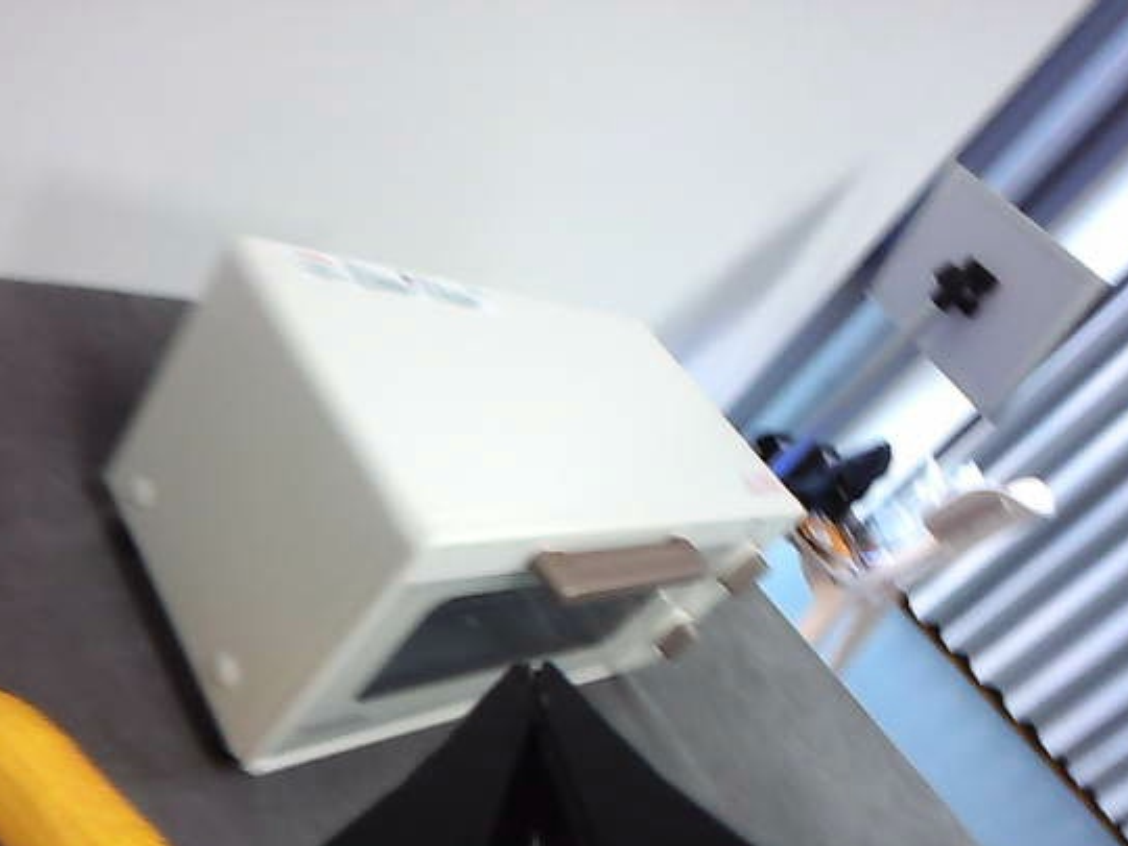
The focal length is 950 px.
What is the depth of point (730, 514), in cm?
57.0
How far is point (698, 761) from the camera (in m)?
0.721
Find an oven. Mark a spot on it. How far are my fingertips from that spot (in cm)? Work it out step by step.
Where the fingertips would meet: pixel (539, 730), depth ≈ 12.3 cm
Oven: pixel (414, 525), depth ≈ 38.7 cm
Ahead = object depth - fingertip depth = 38.7 - 12.3 = 26.4 cm
Right of the fingertips ≈ -4.9 cm
Down from the fingertips ≈ -2.0 cm
Straight-line distance = sqrt(ahead^2 + right^2 + down^2) = sqrt(26.4^2 + (-4.9)^2 + (-2.0)^2) = 26.9 cm
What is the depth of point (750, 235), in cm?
117.4
